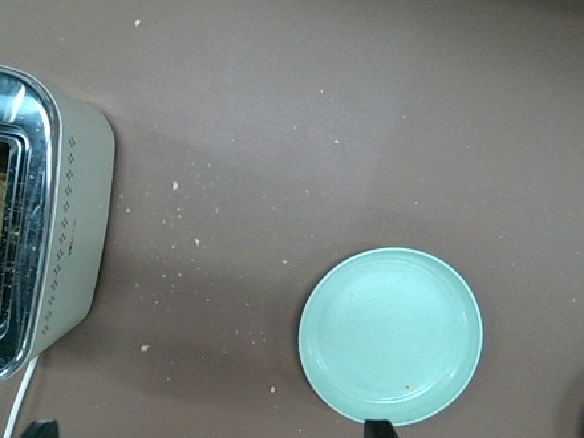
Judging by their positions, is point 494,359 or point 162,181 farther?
point 494,359

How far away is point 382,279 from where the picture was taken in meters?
0.57

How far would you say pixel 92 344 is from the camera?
0.56 meters

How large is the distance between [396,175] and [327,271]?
0.13 meters

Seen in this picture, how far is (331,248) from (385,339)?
0.385 feet

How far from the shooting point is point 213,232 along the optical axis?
561 millimetres

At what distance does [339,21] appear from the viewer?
0.56m

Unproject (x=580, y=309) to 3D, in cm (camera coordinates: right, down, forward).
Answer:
(32.1, 10.2, 59.9)

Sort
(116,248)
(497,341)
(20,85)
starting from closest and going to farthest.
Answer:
(20,85) → (116,248) → (497,341)

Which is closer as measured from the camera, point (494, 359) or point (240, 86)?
point (240, 86)

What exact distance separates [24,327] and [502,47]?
1.779 feet

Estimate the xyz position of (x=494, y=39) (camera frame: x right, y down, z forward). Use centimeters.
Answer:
(21.4, -19.1, 57.2)

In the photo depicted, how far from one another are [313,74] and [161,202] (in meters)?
0.21

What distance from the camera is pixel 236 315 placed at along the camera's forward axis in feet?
1.86

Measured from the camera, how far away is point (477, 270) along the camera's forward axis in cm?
58.7

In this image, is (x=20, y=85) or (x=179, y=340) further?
(x=179, y=340)

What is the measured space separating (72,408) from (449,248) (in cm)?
46.2

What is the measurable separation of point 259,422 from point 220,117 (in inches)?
13.60

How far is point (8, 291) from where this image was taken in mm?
374

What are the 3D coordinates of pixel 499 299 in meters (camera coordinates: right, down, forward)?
(0.230, 0.090, 0.591)

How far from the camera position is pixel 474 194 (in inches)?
22.88

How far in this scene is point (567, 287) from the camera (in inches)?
23.46

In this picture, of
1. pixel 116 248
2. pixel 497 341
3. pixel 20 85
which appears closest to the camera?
pixel 20 85
